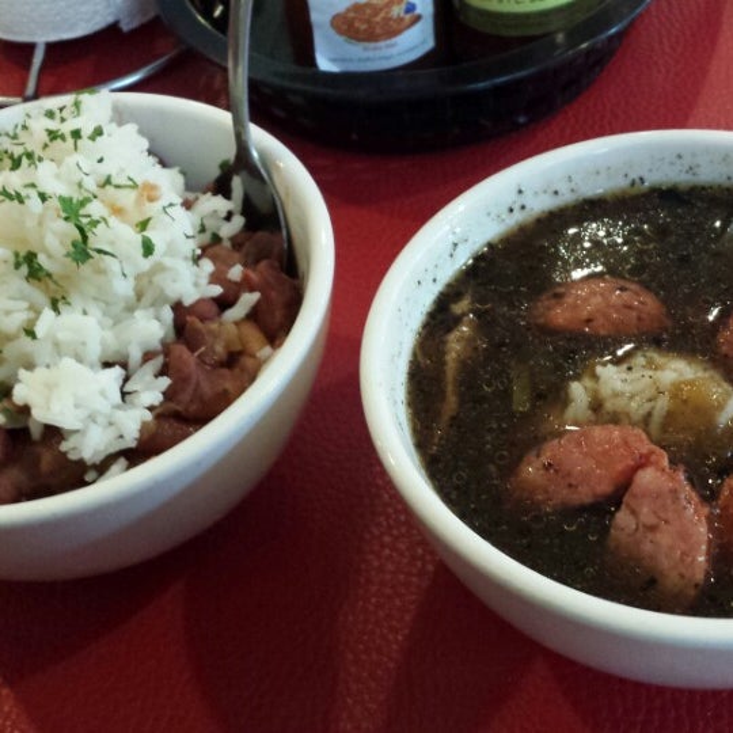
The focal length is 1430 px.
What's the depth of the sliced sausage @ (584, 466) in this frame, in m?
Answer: Roughly 0.355 m
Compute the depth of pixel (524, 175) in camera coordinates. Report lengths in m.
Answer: Roughly 0.396 m
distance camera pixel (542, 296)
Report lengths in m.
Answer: Roughly 0.399 m
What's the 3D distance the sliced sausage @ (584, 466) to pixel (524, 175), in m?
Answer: Roughly 0.088 m
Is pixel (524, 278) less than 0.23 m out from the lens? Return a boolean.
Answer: False
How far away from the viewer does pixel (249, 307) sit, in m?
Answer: Roughly 0.416 m
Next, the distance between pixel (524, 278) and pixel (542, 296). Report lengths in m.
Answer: Roughly 0.008 m
